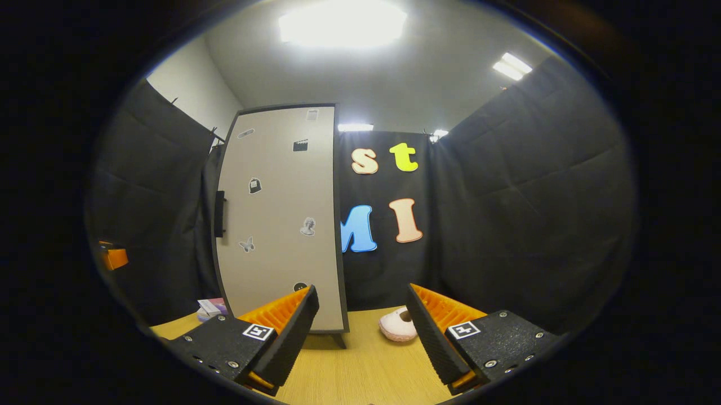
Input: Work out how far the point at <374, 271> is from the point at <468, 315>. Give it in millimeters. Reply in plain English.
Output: The segment joining the point at <374, 271> and the point at <468, 315> has a length of 1136 mm.
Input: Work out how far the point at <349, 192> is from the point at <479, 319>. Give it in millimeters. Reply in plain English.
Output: The segment joining the point at <349, 192> and the point at <479, 319> has a length of 1238 mm.
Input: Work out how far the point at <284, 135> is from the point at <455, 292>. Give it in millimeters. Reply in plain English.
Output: The segment joining the point at <284, 135> and the point at <455, 292> has a length of 1039 mm.
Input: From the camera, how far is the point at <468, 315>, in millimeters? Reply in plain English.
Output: In this image, the depth of the point at <468, 315> is roughly 82 mm.
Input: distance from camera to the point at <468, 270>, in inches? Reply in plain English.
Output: The point at <468, 270> lies at roughly 27 in from the camera.
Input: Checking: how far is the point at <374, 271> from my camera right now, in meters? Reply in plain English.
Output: The point at <374, 271> appears at a camera distance of 1.14 m.
